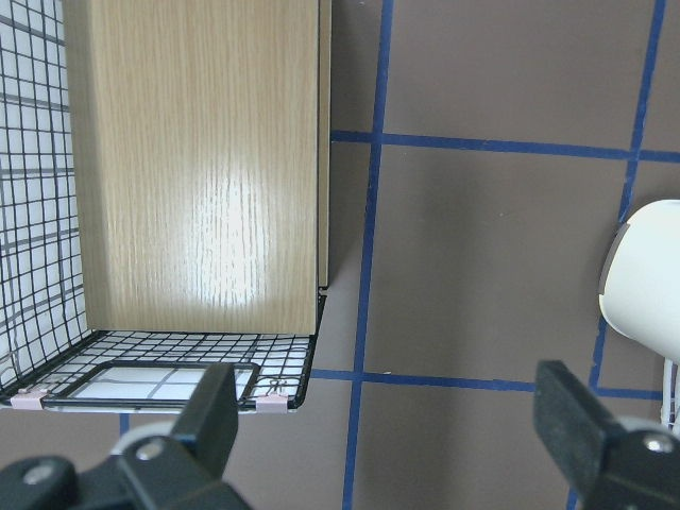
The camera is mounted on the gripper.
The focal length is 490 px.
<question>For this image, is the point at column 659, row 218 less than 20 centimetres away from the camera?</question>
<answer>No</answer>
